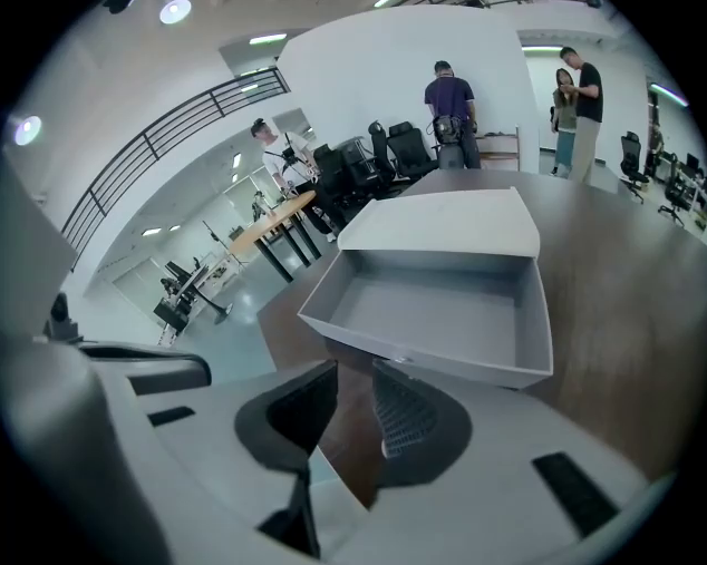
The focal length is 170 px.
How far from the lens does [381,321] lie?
0.708ft

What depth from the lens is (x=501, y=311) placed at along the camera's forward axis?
5.91 inches

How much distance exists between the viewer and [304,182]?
5.357 feet

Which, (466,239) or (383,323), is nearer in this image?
(466,239)

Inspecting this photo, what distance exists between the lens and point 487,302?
0.164 m

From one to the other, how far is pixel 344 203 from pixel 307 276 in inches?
113.66

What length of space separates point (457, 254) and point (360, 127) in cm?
334.9

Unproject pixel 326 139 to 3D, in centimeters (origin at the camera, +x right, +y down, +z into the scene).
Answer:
(-57.2, -296.0, 284.8)

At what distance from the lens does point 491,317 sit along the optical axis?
15.3 cm

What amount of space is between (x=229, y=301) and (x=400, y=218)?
3.435m

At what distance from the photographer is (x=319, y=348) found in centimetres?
23.5

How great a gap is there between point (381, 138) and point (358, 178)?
2.331 feet

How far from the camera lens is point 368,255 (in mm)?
260

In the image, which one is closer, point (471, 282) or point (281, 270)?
point (471, 282)

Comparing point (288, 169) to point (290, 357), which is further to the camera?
point (288, 169)

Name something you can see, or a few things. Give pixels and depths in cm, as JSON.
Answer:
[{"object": "open drawer", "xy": [427, 305], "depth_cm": 20.1}]

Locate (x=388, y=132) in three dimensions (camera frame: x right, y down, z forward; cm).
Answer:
(53.1, -229.2, 202.2)

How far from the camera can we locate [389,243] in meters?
0.214
